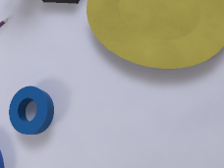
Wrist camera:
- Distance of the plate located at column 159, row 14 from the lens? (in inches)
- About 10.1 in
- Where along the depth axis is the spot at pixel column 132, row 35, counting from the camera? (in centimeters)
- About 24.8 cm
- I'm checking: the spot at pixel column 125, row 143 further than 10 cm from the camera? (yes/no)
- Yes
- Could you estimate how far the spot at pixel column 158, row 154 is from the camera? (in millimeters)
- About 208 mm
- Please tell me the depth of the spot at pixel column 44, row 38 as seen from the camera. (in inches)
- About 11.0 in
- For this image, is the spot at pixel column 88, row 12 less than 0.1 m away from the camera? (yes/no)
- No
